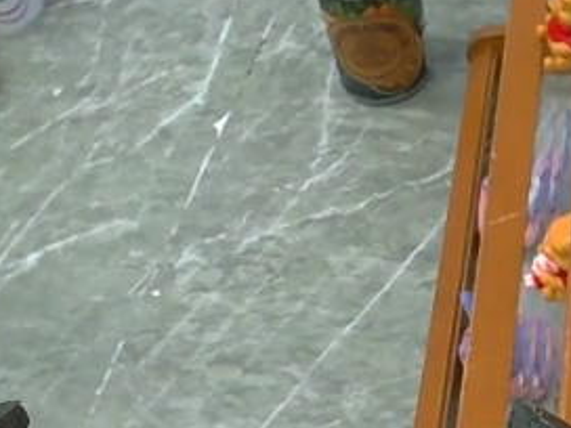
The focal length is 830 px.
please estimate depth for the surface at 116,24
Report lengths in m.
That's 0.808 m.
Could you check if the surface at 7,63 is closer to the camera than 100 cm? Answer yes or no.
Yes
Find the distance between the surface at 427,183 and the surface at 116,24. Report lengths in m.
The distance is about 0.364 m.
